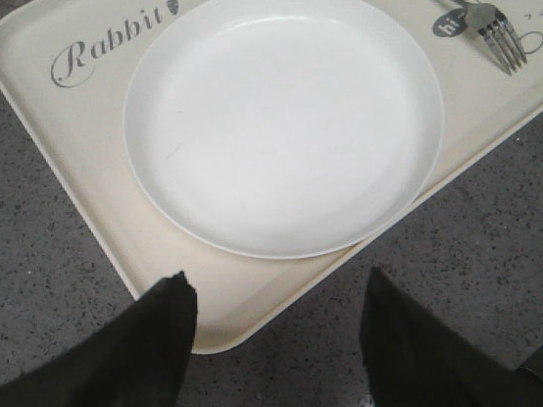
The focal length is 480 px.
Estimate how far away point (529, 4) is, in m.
0.323
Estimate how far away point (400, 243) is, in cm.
26.4
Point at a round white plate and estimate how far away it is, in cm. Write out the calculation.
Pixel: (284, 107)
Edge pixels: (124, 123), (441, 123)
Span in pixels = 441 − 124 = 317 px
Real span ≈ 18.2 cm
Depth = focal length × real span / span in pixels = 480 × 18.2 / 317 = 27.6 cm
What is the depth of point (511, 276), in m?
0.255
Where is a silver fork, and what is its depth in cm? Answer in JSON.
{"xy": [483, 16], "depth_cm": 31.6}
